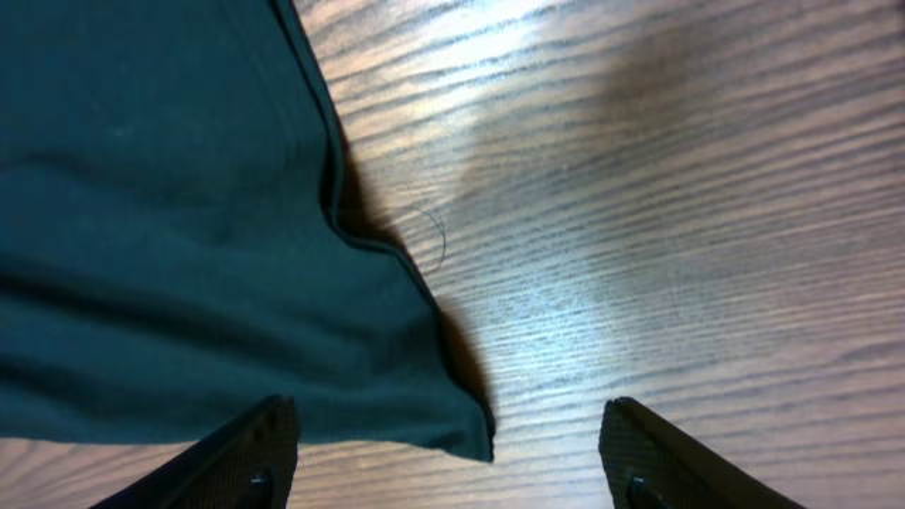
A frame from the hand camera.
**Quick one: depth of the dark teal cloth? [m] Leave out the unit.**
0.210

